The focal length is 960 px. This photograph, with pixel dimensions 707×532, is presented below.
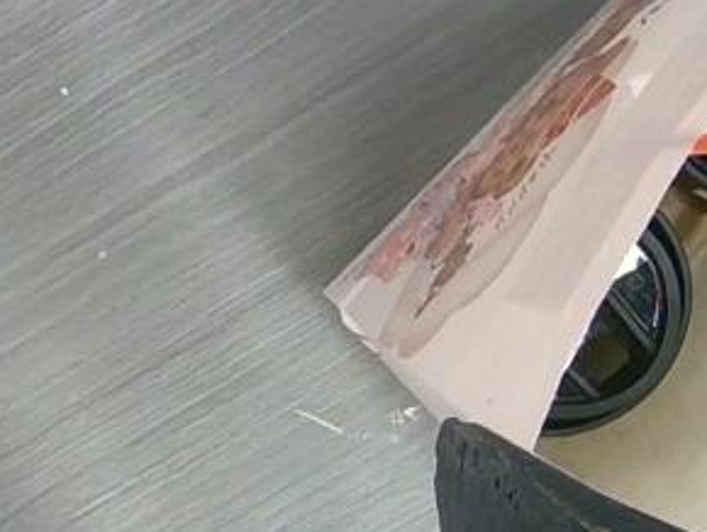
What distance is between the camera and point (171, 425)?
0.43 m

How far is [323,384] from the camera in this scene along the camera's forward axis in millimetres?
440

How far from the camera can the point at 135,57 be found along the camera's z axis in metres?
0.41

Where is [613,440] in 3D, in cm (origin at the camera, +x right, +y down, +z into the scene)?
(9.8, 6.7, 38.0)

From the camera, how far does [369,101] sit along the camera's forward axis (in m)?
0.43

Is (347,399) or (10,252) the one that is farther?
(347,399)

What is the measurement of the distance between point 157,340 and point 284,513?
0.331ft

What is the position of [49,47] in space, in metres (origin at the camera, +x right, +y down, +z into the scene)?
(-0.131, -0.095, 0.406)

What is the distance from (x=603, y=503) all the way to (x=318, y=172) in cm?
33.1

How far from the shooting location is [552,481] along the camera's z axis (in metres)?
0.11

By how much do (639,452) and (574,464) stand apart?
3.0 cm

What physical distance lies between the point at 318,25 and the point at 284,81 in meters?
0.03

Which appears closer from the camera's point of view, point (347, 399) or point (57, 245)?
point (57, 245)

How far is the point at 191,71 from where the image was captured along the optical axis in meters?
0.42

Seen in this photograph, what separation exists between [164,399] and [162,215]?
0.08 meters

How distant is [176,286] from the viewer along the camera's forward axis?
424 mm

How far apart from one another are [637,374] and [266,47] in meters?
0.21

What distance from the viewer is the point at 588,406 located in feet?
1.03

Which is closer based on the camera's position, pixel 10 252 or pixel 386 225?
pixel 10 252

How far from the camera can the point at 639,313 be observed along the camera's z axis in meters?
0.32

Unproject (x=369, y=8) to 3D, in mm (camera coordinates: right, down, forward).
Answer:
(6, -111, 427)
